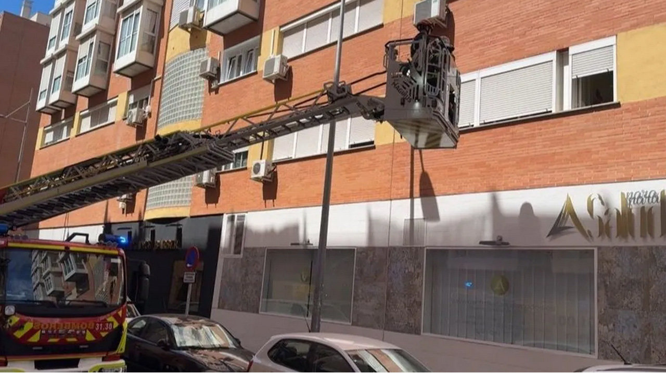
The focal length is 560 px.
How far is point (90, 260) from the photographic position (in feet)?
26.9

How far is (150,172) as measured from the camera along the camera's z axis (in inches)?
428

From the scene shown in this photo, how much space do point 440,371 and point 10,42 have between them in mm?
47367

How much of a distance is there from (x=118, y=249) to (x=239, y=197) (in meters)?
8.54

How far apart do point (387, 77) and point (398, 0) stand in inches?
234

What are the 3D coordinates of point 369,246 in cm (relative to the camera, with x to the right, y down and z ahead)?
(84, 140, 1314)

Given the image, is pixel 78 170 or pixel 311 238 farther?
pixel 311 238

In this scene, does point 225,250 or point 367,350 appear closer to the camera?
point 367,350

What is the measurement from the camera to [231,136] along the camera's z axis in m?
10.4

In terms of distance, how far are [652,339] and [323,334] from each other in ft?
17.3

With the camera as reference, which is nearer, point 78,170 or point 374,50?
point 78,170

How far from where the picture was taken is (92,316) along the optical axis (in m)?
7.86

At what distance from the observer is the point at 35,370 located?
7.19 meters

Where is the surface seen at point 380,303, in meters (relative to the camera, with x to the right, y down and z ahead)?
(1.05, 2.60, 12.52)

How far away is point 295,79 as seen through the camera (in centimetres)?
1641

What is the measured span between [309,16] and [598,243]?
34.6 feet

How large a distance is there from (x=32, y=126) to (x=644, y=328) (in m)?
46.8

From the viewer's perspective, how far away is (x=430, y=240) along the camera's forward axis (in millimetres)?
11984

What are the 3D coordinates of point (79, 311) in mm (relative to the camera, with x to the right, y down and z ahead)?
(-3472, 1720, 7727)

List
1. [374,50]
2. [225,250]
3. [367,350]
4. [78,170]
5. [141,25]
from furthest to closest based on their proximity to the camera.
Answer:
[141,25], [225,250], [374,50], [78,170], [367,350]

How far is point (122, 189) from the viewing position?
11.6 metres

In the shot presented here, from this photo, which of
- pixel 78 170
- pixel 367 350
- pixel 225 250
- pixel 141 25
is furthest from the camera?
pixel 141 25

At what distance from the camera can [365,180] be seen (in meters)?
13.8
